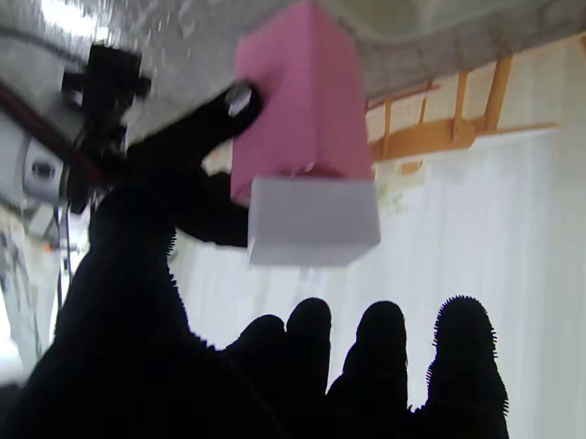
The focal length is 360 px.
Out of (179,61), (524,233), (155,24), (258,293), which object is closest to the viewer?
(155,24)

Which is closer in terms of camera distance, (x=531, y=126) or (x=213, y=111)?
(x=213, y=111)

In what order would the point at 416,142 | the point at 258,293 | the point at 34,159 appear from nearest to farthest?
the point at 34,159 → the point at 416,142 → the point at 258,293

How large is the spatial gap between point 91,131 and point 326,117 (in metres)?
0.137

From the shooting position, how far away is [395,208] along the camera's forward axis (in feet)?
1.825

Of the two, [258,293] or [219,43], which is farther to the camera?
[258,293]

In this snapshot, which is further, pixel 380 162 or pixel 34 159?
pixel 380 162

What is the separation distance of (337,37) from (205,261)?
2.850 feet

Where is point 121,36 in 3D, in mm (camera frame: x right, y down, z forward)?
(-193, -205, 392)

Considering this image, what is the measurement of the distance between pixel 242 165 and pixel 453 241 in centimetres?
39.3

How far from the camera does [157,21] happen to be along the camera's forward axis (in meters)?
0.369

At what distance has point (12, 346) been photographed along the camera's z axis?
2.469m

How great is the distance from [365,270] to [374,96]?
298 mm

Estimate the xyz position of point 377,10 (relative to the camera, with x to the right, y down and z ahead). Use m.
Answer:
(0.075, -0.185, 0.317)

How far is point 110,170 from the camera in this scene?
19.3 centimetres

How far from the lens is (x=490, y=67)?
19.65 inches

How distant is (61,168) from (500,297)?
1.484 ft

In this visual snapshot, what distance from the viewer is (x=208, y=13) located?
36.2 centimetres

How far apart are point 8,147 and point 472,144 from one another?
503 mm

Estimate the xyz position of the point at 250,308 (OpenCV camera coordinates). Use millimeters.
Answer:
(-95, 198, 787)

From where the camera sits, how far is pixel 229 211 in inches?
6.79

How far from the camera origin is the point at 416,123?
566 millimetres

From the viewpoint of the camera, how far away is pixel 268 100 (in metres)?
0.169
